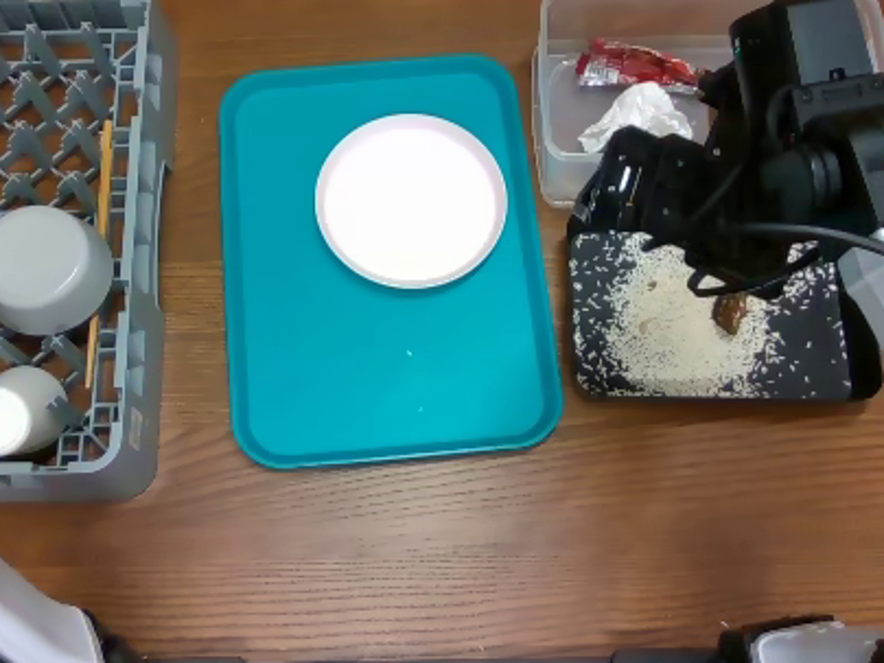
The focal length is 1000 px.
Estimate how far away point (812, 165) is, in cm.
45.4
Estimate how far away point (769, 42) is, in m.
0.527
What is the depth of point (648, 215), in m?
0.606
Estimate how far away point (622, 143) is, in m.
0.629
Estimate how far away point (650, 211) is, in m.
0.607
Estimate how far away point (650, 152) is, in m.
0.630
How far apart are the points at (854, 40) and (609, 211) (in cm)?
17.3
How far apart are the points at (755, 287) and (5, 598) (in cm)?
49.9
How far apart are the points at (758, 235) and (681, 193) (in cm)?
6.3
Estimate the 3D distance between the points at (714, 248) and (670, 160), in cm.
6.0
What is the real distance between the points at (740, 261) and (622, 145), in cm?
10.3
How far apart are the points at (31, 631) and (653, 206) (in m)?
0.457
